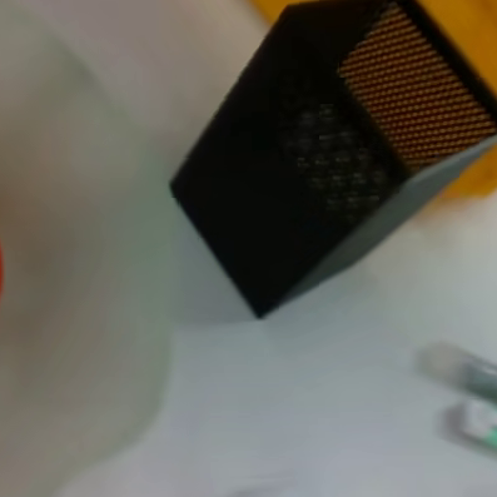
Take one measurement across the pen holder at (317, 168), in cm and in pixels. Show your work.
Real size ≈ 12.9 cm
Edge pixels: (200, 236), (444, 32)
Apparent size = √((444 - 200)² + (236 - 32)²) = 318 px
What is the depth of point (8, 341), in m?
0.26
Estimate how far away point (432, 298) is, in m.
0.38
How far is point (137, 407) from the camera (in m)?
0.22
